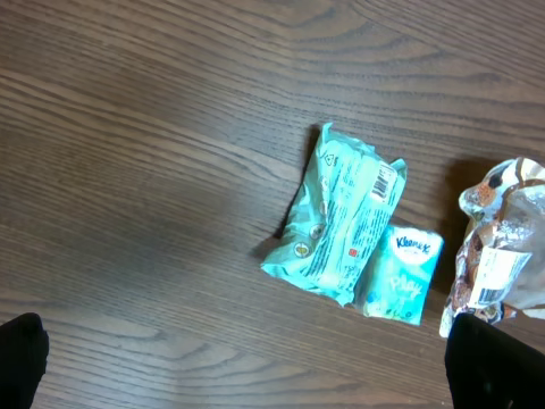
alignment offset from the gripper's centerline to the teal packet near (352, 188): right 9 cm / down 4 cm
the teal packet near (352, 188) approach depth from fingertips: 18 cm
